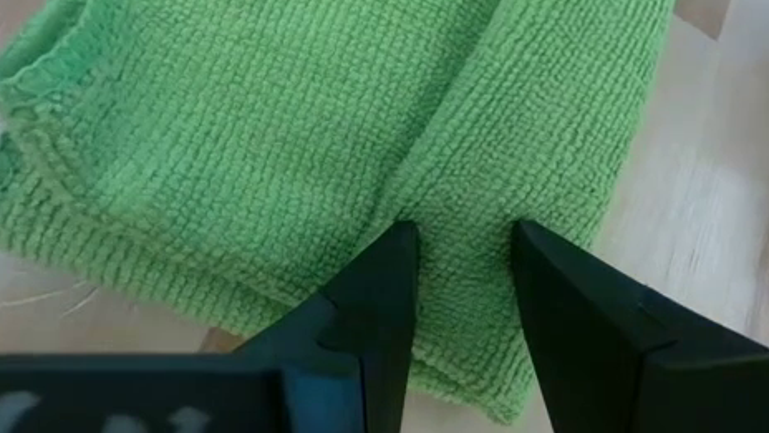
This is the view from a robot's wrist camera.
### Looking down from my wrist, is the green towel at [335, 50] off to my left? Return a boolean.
True

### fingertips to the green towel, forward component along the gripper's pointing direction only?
1.6 centimeters.

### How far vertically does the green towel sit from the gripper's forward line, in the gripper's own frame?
Up: 3.7 centimeters.

